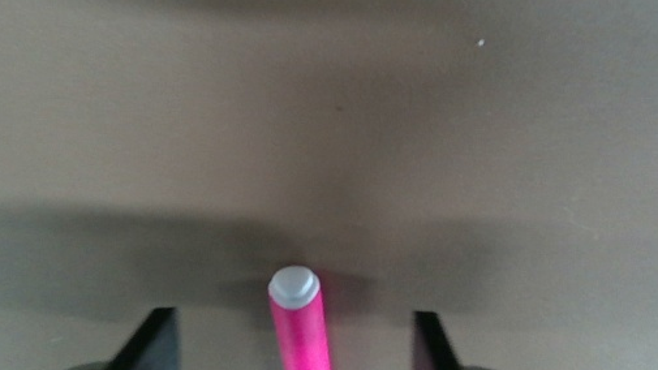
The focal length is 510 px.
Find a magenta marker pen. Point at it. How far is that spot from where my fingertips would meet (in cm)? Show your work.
Where the fingertips would meet: pixel (298, 330), depth ≈ 16.4 cm
Magenta marker pen: pixel (295, 293), depth ≈ 15.2 cm
Ahead = object depth - fingertip depth = 15.2 - 16.4 = -1.2 cm
Right of the fingertips ≈ 0.0 cm
Down from the fingertips ≈ -1.5 cm
Straight-line distance = √(ahead² + right² + down²) = √((-1.2)² + 0.0² + (-1.5)²) = 1.9 cm
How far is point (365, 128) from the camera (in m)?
0.14
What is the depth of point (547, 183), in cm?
14.5
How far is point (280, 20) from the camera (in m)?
0.12
